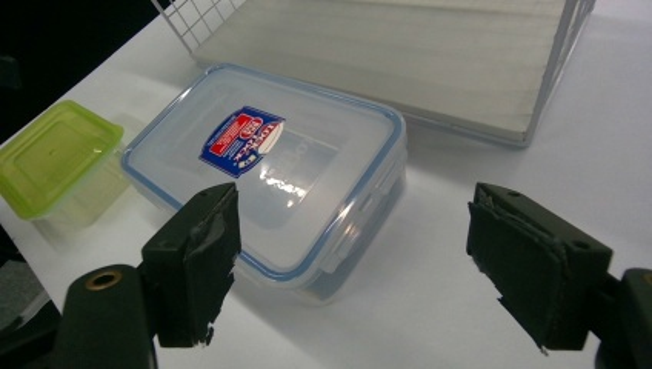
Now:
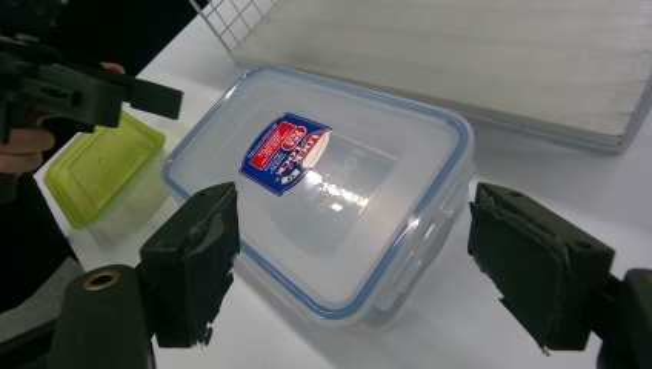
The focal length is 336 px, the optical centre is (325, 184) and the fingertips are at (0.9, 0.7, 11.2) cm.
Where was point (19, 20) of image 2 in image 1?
out of view
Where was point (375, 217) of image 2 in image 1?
[321, 195]
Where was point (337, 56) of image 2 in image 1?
[293, 60]
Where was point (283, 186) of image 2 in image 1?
[240, 170]
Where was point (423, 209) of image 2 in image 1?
[362, 187]
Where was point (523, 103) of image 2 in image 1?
[450, 104]
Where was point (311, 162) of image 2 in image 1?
[266, 148]
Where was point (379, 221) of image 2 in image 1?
[324, 198]
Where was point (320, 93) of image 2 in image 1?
[276, 89]
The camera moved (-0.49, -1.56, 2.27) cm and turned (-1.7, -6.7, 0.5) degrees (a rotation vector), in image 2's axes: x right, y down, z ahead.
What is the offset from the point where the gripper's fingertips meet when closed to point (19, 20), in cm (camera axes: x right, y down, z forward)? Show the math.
Match in image 1: out of view, so can't triangulate
Depth ~ 22.1 cm
Right of the camera ~ -20.3 cm
Down from the camera ~ -10.8 cm
Offset = (right, down, depth) - fingertips = (-20.3, -10.8, 22.1) - (0.9, 0.7, 11.2) = (-21.2, -11.5, 10.9) cm
Between the fingers? no
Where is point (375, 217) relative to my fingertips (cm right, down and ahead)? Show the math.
Match in image 1: (321, 195)
Lens distortion: small
Without the rotation = (321, 195) rotated by (1.7, 6.7, -0.5) degrees = (360, 185)
Parallax in y = 185 - 217 = -32 px
Pixels from centre = 185 - 184 = 1 px
Depth = (focal length * move down - pixels from centre * move ahead) / parallax = (336 * (-1.56) - 1 * 2.27) / (-32) = (-524.16 - 2.27) / (-32) = -526.43 / (-32) = 16.5 cm
Right of the camera = (x - centre x) * depth / focal length = (375 - 325) * 16.5 / 336 = 2.5 cm
Down from the camera = (y - centre y) * depth / focal length = (217 - 184) * 16.5 / 336 = 1.6 cm
Offset = (right, down, depth) - fingertips = (2.5, 1.6, 16.5) - (0.9, 0.7, 11.2) = (1.6, 0.9, 5.3) cm
Between the fingers? no
